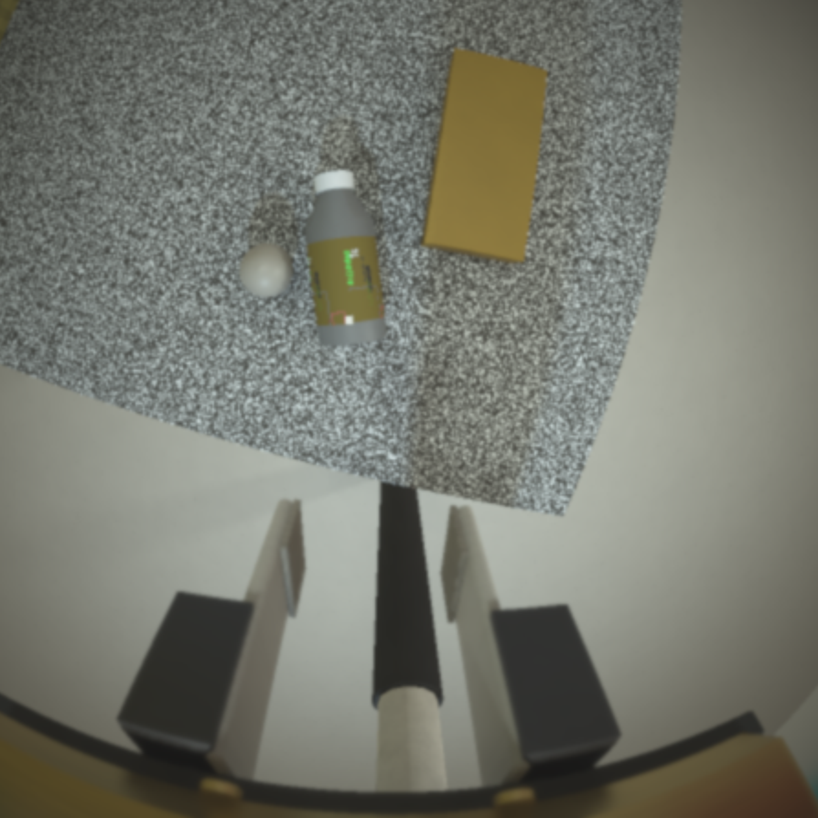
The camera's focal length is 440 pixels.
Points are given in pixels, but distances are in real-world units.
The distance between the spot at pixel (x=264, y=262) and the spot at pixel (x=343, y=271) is 6.1 centimetres.
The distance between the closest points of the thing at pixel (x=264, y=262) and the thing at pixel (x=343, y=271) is 1.4 centimetres.
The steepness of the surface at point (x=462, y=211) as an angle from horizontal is 0 degrees.
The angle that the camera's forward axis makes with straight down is 17 degrees.
